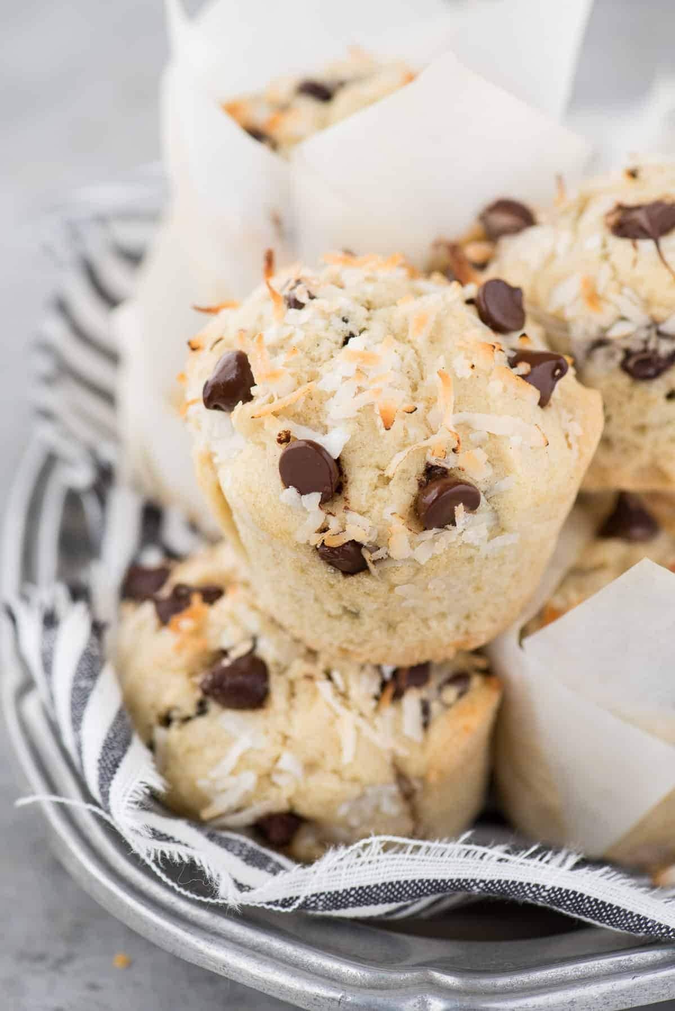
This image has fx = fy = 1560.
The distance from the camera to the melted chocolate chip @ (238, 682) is 28 cm.
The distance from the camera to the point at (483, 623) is 27 cm.
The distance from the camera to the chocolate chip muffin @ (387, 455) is 25 cm.
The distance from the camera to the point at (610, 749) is 28 cm.
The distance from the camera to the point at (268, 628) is 29 cm.
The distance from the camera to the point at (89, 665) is 29 cm.
